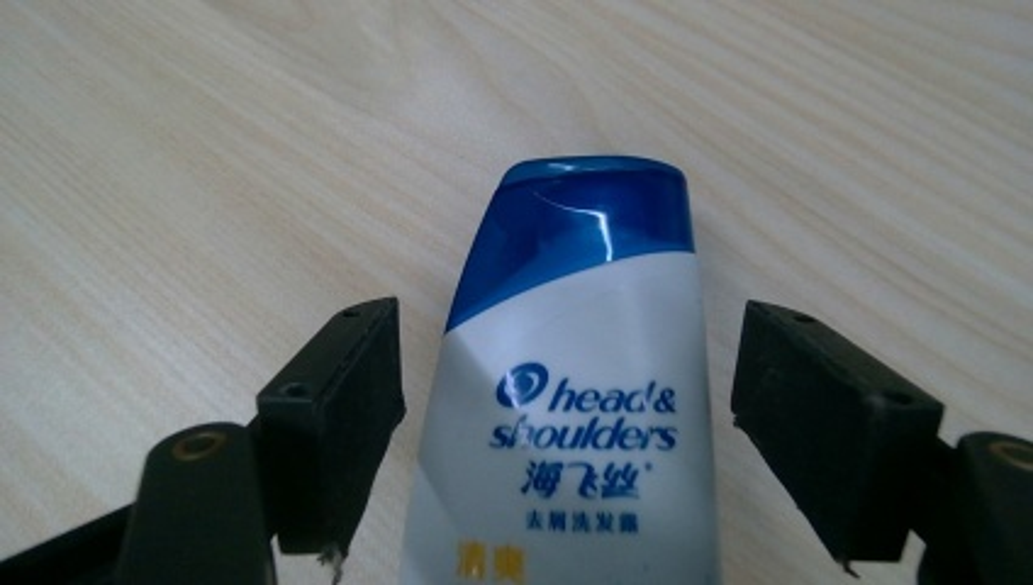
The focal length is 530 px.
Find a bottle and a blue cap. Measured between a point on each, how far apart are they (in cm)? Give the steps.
Bottle: at (564, 481), depth: about 9.1 cm
Blue cap: at (583, 213), depth: about 10.3 cm
Difference in the image plane: about 4.8 cm
Depth difference = 10.3 - 9.1 = 1.2 cm
Straight-line distance = sqrt(difference in the image plane^2 + depth difference^2) = sqrt(4.8^2 + 1.2^2) = 4.9 cm
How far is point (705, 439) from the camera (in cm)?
9.6
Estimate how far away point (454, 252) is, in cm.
14.0
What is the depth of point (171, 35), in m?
0.16
